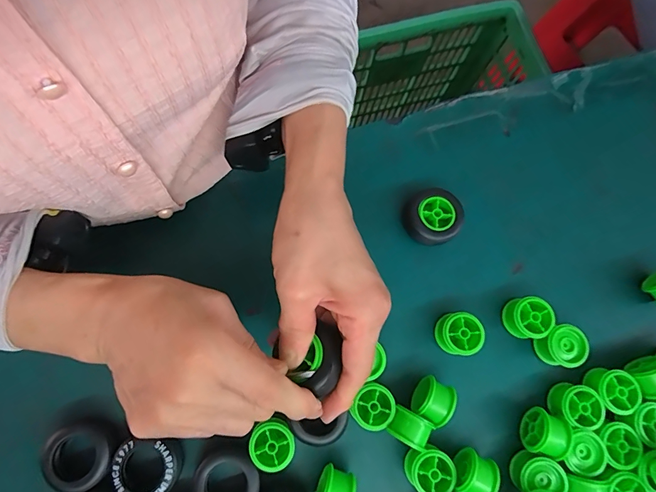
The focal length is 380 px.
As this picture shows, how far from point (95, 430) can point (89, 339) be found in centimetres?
11.2

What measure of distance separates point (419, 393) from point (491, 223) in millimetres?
169

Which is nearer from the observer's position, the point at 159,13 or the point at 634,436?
the point at 159,13

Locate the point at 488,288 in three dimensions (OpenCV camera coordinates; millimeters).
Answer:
(144, 39, 362)

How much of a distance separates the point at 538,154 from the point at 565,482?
28.4 cm

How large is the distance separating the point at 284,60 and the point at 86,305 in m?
0.203

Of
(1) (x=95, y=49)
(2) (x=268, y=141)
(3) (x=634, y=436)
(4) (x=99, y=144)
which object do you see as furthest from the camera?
(3) (x=634, y=436)

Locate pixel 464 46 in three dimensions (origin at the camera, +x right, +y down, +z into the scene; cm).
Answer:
(30.7, -45.4, 89.9)

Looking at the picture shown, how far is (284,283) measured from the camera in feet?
0.724

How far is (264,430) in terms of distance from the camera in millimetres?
293

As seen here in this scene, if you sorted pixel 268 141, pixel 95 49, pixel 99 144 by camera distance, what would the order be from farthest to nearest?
pixel 268 141
pixel 99 144
pixel 95 49

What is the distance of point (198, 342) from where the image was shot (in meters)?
0.195

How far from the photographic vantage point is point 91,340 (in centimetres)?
22.3

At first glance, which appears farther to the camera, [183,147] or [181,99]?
[183,147]

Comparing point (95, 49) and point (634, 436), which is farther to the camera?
point (634, 436)

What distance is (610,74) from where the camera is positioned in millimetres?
425

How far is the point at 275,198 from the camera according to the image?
14.29 inches

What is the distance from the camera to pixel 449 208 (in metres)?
0.346

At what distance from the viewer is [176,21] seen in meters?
0.185

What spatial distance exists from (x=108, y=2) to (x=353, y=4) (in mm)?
188

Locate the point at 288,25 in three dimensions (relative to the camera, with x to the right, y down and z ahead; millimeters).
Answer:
(-28, -152, 263)

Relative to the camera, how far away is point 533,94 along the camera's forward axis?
0.413m

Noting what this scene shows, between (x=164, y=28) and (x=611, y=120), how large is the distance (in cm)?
43.1
